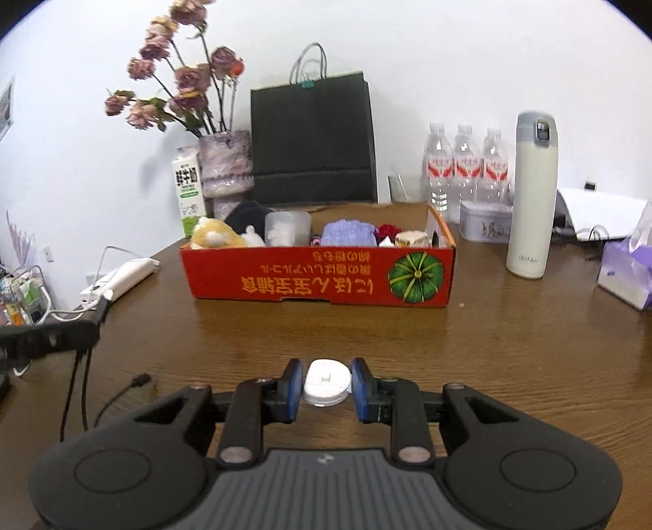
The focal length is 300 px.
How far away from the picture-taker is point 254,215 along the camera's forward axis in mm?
435

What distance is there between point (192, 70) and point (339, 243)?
1.456ft

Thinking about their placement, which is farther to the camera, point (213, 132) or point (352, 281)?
point (213, 132)

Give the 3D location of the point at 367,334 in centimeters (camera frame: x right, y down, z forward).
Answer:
(3.7, 4.0, 28.5)

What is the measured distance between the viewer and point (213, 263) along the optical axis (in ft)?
1.12

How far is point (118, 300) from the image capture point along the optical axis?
40.1cm

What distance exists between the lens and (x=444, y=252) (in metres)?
0.28

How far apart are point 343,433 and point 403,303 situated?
17.3 centimetres

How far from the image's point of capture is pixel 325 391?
0.12 metres

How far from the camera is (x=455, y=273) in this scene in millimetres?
390

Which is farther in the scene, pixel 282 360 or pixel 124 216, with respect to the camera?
pixel 124 216

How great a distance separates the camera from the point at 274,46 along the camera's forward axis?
0.54 metres

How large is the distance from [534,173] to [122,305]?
1.998 feet

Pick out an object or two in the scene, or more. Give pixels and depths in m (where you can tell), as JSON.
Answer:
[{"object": "tissue pack", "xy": [628, 269]}, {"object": "red box", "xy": [318, 281], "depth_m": 0.327}, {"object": "white flask", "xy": [532, 196], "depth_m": 0.314}, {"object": "round white case", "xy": [327, 381], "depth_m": 0.119}, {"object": "tin", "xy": [485, 222], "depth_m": 0.489}]

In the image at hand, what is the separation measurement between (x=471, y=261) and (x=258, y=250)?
0.31 m

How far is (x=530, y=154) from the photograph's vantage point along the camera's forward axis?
29.1cm

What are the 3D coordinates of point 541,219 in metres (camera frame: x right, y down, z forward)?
(0.281, -0.096, 0.319)

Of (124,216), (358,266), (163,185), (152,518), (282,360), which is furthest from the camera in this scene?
(124,216)
